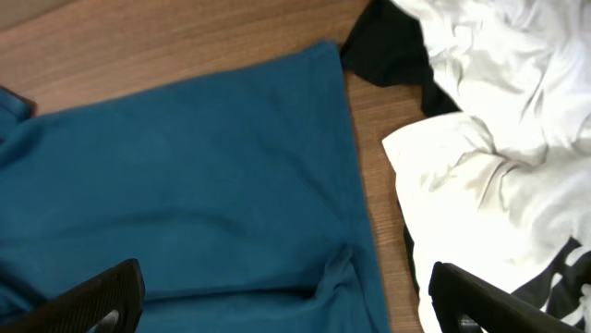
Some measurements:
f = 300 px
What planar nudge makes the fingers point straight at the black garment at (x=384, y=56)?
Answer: 9.2 cm to the right / 4.6 cm up
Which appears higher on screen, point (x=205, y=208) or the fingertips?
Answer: point (x=205, y=208)
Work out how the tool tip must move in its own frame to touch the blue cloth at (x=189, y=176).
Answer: 12.3 cm to the left / 8.6 cm down / 24.3 cm forward
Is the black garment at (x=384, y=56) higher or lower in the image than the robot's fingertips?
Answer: higher
